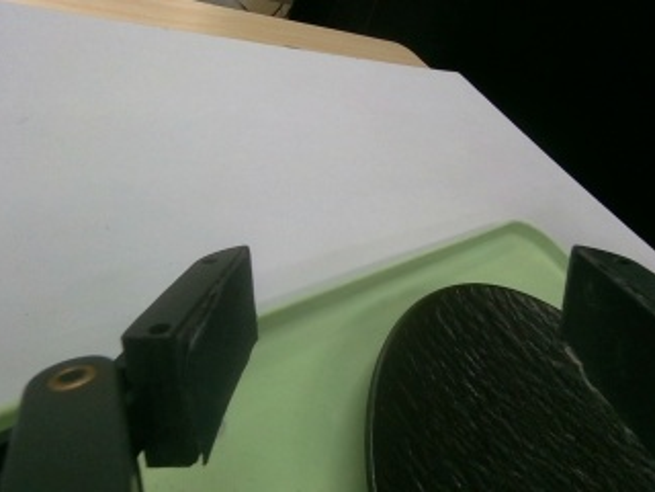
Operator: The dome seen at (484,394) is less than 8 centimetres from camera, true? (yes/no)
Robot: no
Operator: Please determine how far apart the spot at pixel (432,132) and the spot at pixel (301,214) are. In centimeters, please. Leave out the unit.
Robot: 21.9
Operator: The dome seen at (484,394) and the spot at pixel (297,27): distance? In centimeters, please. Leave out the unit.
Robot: 45.5
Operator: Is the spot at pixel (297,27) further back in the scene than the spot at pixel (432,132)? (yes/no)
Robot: yes
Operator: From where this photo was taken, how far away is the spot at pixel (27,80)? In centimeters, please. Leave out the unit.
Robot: 23.1
